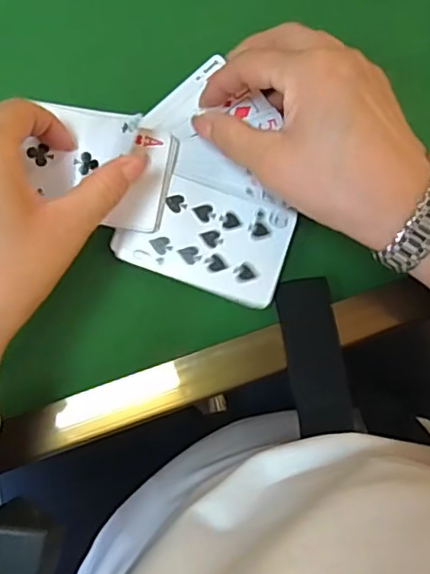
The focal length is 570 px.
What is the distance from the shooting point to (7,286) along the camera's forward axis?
0.791 ft

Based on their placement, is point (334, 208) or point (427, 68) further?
point (427, 68)

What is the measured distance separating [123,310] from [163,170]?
0.275 feet

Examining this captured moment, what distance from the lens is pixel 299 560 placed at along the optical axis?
21.3 centimetres

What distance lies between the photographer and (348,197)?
25.5cm

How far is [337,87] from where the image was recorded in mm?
254

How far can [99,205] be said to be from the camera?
270 mm

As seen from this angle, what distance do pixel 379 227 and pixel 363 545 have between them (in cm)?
12.9

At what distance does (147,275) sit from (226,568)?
0.158 meters

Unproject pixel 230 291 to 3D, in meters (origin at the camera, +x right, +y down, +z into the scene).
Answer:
(0.009, 0.002, 0.322)

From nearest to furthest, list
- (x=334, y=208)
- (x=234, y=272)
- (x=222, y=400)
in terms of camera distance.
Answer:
(x=334, y=208) → (x=234, y=272) → (x=222, y=400)

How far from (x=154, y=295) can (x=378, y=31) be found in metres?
0.218

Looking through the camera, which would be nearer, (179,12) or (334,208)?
(334,208)

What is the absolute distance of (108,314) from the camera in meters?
0.330

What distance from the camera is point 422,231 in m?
0.250

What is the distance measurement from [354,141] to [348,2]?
0.154 m

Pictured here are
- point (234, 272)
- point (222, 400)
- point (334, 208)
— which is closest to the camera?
point (334, 208)

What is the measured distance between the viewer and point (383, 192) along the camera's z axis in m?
0.250

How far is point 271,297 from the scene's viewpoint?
31.8 cm

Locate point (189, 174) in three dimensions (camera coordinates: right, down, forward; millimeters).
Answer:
(-15, -66, 331)

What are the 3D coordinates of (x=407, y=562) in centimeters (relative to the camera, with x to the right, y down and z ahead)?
(6.3, 9.0, 19.5)

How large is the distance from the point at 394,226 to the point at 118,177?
13.3cm
